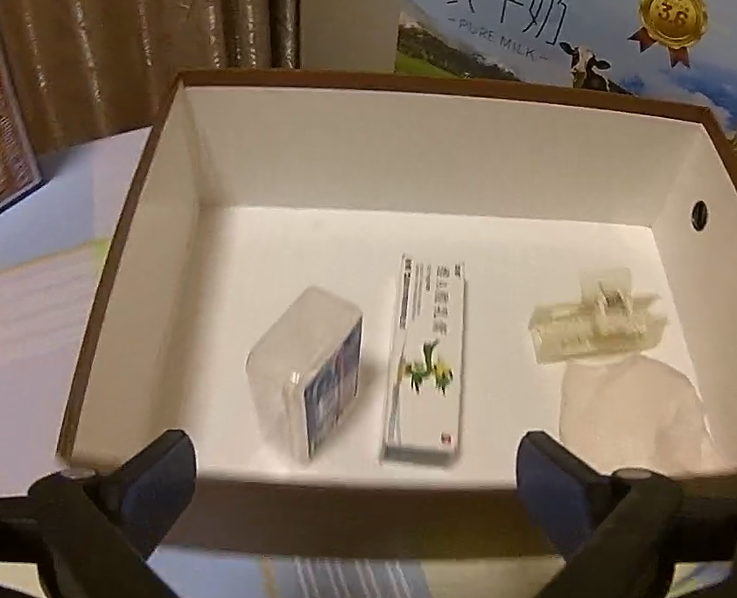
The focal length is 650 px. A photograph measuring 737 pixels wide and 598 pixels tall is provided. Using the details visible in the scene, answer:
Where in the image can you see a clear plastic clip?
(596, 324)

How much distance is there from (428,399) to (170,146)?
0.671ft

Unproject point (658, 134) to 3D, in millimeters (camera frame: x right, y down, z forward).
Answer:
(192, -108, 391)

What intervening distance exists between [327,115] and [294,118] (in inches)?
0.81

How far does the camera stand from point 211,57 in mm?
1348

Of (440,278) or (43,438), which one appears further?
(440,278)

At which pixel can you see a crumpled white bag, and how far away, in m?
(631,412), 0.334 m

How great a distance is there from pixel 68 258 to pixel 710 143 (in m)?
0.437

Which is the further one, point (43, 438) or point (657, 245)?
point (657, 245)

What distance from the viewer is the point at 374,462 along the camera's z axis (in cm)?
34.9

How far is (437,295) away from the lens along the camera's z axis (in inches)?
15.22

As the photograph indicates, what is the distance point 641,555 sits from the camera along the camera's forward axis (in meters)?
0.074

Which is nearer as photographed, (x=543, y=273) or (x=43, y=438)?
(x=43, y=438)

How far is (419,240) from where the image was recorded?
0.447 m

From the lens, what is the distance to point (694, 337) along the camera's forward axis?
0.396 meters

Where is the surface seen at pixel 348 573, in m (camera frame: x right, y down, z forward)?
(-0.010, 0.140, 0.314)

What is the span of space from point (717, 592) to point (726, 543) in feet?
0.088

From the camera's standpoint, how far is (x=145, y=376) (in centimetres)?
32.9

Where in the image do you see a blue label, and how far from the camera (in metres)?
(336, 384), 0.319 metres

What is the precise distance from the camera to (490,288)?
1.401 feet
